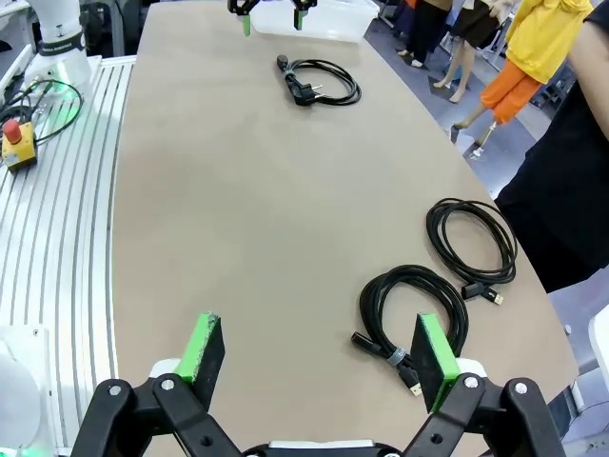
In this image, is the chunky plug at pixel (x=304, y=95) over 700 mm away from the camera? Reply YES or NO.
NO
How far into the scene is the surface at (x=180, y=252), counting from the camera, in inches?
roughly 14.6 in
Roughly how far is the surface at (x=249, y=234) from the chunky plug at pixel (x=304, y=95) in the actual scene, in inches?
roughly 11.6 in
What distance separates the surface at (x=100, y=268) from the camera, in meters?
roughly 0.479 m
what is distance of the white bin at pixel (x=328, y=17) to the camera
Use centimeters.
roughly 72.0 cm
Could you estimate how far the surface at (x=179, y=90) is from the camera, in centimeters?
roughly 54.0 cm
